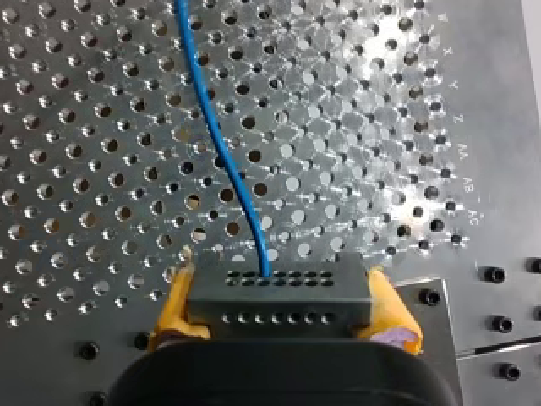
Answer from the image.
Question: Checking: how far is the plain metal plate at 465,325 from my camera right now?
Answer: roughly 12.1 in

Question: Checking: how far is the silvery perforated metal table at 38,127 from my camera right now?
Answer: roughly 11.4 in

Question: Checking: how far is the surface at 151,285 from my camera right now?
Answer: roughly 11.6 in

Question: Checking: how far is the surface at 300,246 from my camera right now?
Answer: roughly 11.9 in

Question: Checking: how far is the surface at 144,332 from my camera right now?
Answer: roughly 11.6 in

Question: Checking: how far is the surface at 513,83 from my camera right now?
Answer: roughly 12.0 in

